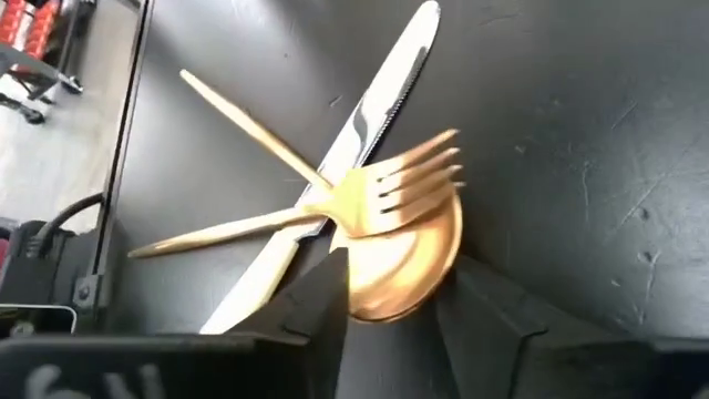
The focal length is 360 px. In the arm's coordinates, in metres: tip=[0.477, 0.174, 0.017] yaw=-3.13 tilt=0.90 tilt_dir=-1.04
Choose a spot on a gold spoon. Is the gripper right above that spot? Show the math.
Gold spoon: at (412, 257)
Spot straight below the gripper: (394, 262)
Gap right in the image ≈ 0.012 m
Gap up in the image ≈ -0.003 m
Image right, in the arm's axes = (cos(yaw), sin(yaw)) = (cos(-3.13), sin(-3.13)) = (-1.000, -0.012)
Image up, in the arm's axes = (-sin(yaw), cos(yaw)) = (0.012, -1.000)
Move = gap right × image right + gap up × image up = 0.012 × (-1.000, -0.012) + (-0.003) × (0.012, -1.000) = (-0.012, 0.003) m
Target = tip + move = (0.477, 0.174) + (-0.012, 0.003) = (0.465, 0.177) m
Distance to move = √((-0.012)² + 0.003²) = 0.012 m
Lined up (within 0.02 m)? 0.012 < 0.02, so yes
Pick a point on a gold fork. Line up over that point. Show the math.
Gold fork: at (401, 184)
Spot straight below the gripper: (394, 262)
Gap right in the image ≈ 0.010 m
Gap up in the image ≈ 0.017 m
Image right, in the arm's axes = (cos(yaw), sin(yaw)) = (cos(-3.13), sin(-3.13)) = (-1.000, -0.012)
Image up, in the arm's axes = (-sin(yaw), cos(yaw)) = (0.012, -1.000)
Move = gap right × image right + gap up × image up = 0.010 × (-1.000, -0.012) + 0.017 × (0.012, -1.000) = (-0.010, -0.017) m
Target = tip + move = (0.477, 0.174) + (-0.010, -0.017) = (0.467, 0.157) m
Distance to move = √((-0.010)² + (-0.017)²) = 0.01972 m
Lined up before the move (within 0.02 m)? 0.01972 < 0.02, so yes
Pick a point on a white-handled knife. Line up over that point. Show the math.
White-handled knife: at (377, 94)
Spot straight below the gripper: (394, 262)
Gap right in the image ≈ -0.005 m
Gap up in the image ≈ 0.065 m
Image right, in the arm's axes = (cos(yaw), sin(yaw)) = (cos(-3.13), sin(-3.13)) = (-1.000, -0.012)
Image up, in the arm's axes = (-sin(yaw), cos(yaw)) = (0.012, -1.000)
Move = gap right × image right + gap up × image up = -0.005 × (-1.000, -0.012) + 0.065 × (0.012, -1.000) = (0.006, -0.065) m
Target = tip + move = (0.477, 0.174) + (0.006, -0.065) = (0.483, 0.109) m
Distance to move = √(0.006² + (-0.065)²) = 0.065 m
Lined up before the move (within 0.02 m)? 0.065 ≥ 0.02, so no
